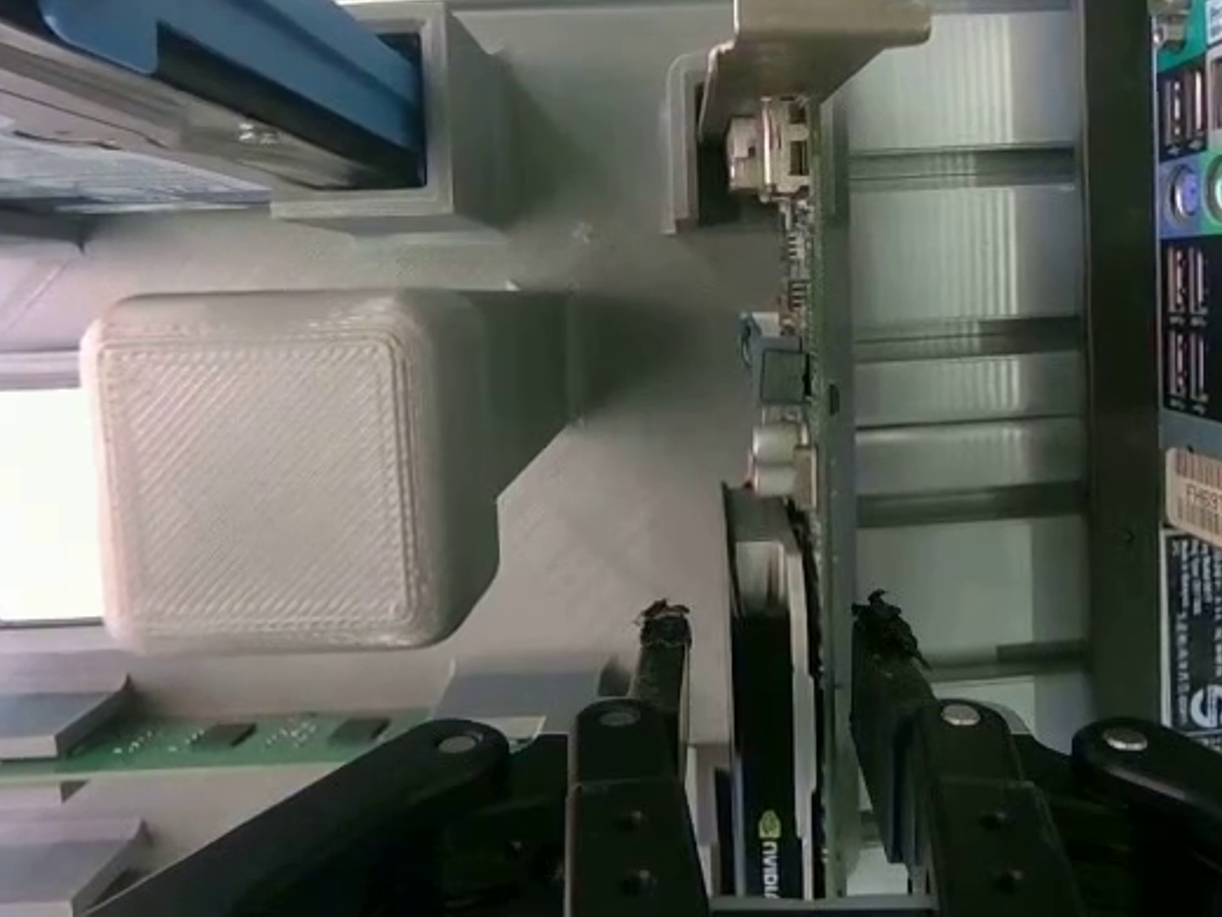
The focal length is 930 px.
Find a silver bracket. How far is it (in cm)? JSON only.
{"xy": [815, 19], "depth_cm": 8.8}
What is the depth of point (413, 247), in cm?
20.7
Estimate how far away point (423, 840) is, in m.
0.09
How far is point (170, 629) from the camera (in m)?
0.07
